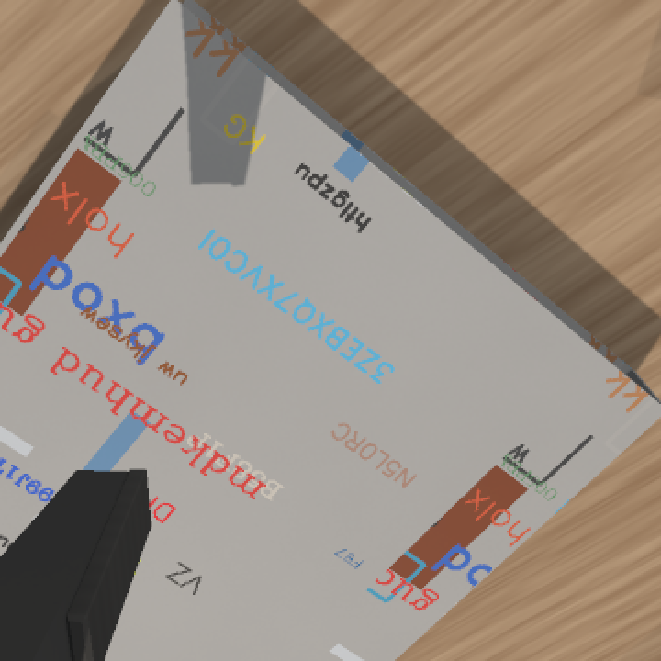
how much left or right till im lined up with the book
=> Estimate: 31 mm left.
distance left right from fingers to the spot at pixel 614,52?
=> About 40 mm right.
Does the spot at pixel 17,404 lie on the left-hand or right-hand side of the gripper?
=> Left, as far as I can tell.
